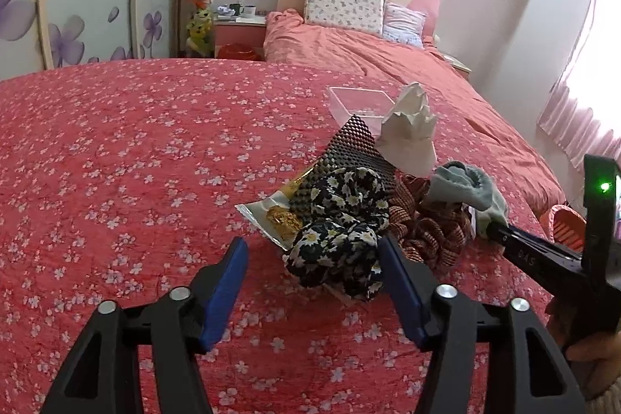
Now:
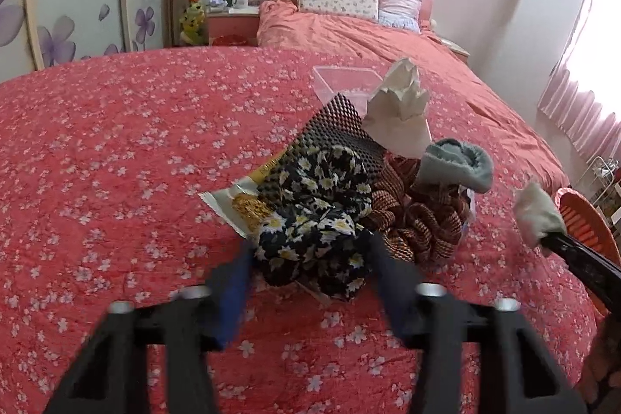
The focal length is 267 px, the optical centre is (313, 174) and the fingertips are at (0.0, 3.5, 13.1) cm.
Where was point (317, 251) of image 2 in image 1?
[348, 259]
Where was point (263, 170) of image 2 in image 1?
[292, 185]
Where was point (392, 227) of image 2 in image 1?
[405, 238]
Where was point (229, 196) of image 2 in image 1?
[263, 208]
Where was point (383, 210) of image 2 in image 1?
[397, 223]
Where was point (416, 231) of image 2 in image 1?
[425, 242]
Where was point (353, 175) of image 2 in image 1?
[374, 194]
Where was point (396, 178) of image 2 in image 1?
[409, 196]
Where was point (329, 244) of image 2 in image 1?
[357, 253]
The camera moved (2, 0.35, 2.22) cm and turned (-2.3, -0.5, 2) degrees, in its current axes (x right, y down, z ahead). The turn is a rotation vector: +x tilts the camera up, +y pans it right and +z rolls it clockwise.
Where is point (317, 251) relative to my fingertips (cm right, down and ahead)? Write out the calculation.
Same point in image 1: (348, 259)
Lens distortion: small
Corrected for the turn = (348, 259) rotated by (2.3, 0.5, -2) degrees = (353, 246)
Disparity in x = 353 - 317 = 36 px
Pixels from centre = 353 - 313 = 40 px
Depth = (focal length * move right - pixels from centre * move ahead) / disparity = (267 * 2 - 40 * 2.22) / 36 = (534 - 88.8) / 36 = 445.2 / 36 = 12.4 cm
Right of the camera = (x - centre x) * depth / focal length = (317 - 313) * 12.4 / 267 = 0.2 cm
Down from the camera = (y - centre y) * depth / focal length = (251 - 174) * 12.4 / 267 = 3.6 cm
Offset = (right, down, depth) - fingertips = (0.2, 3.6, 12.4) - (0.0, 3.5, 13.1) = (0.2, 0.1, -0.7) cm
Would closing now pinch that exact spot? yes
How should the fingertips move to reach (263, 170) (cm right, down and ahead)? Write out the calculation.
Same point in image 1: (292, 185)
Lens distortion: small
Corrected for the turn = (292, 185) rotated by (2.3, 0.5, -2) degrees = (295, 175)
Disparity in x = 295 - 263 = 32 px
Pixels from centre = 295 - 313 = -18 px
Depth = (focal length * move right - pixels from centre * move ahead) / disparity = (267 * 2 - (-18) * 2.22) / 32 = (534 - (-39.96)) / 32 = 573.96 / 32 = 17.9 cm
Right of the camera = (x - centre x) * depth / focal length = (263 - 313) * 17.9 / 267 = -3.4 cm
Down from the camera = (y - centre y) * depth / focal length = (170 - 174) * 17.9 / 267 = -0.3 cm
Offset = (right, down, depth) - fingertips = (-3.4, -0.3, 17.9) - (0.0, 3.5, 13.1) = (-3.4, -3.8, 4.8) cm
Would closing now pinch that exact spot? no
